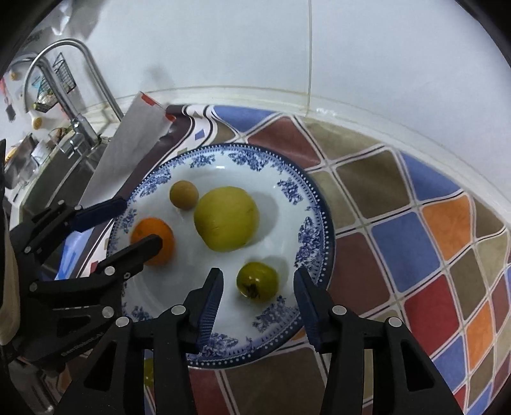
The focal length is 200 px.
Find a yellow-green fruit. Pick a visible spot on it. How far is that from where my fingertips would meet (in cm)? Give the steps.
Where the fingertips would meet: pixel (259, 273), depth ≈ 12.9 cm
Yellow-green fruit: pixel (226, 215), depth ≈ 13.3 cm
Forward = object depth - fingertip depth = 13.3 - 12.9 = 0.4 cm
Right of the fingertips ≈ -2.3 cm
Down from the fingertips ≈ -3.9 cm
Distance = √(forward² + right² + down²) = √(0.4² + (-2.3)² + (-3.9)²) = 4.5 cm
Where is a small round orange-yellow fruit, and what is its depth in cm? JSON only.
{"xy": [183, 195], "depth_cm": 17.6}
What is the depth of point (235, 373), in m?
0.12
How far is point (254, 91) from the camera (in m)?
0.20
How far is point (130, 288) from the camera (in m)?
0.15
